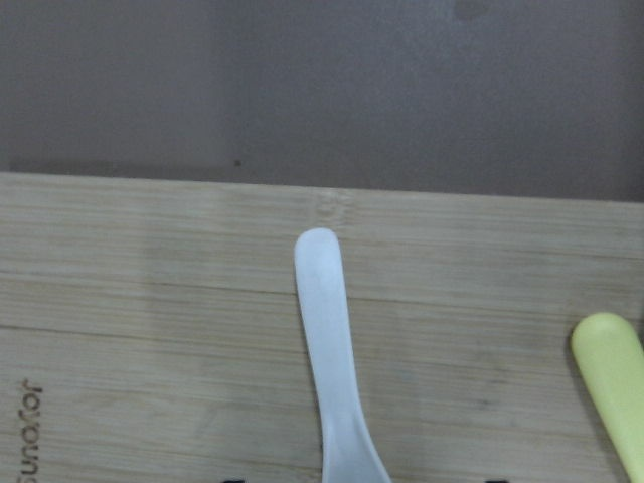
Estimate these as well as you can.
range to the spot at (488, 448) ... 17.5 centimeters.
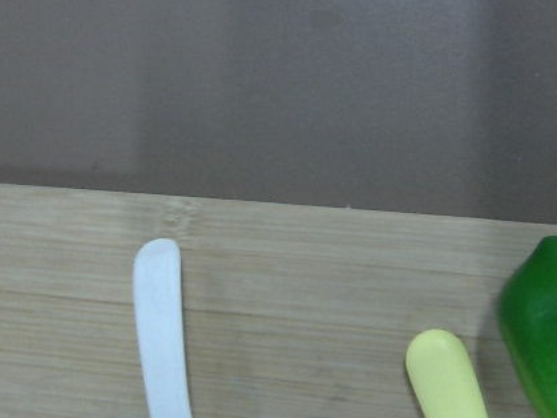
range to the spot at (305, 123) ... 24.8 centimeters.
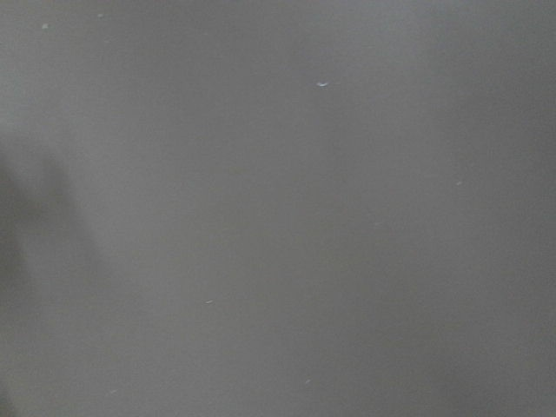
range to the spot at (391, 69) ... 33.9 centimeters.
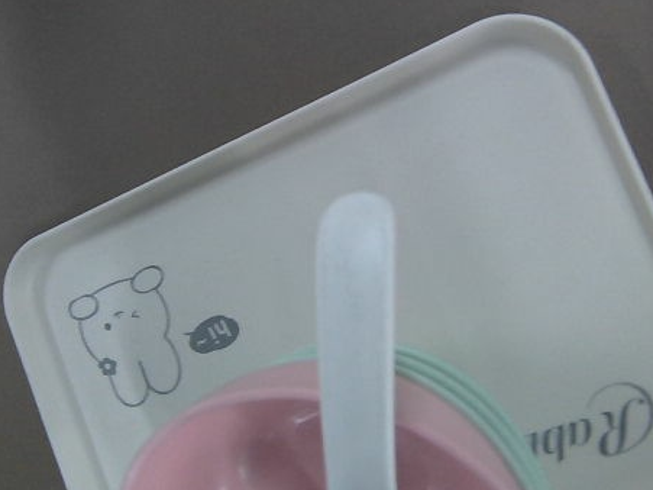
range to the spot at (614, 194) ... 27.1 centimeters.
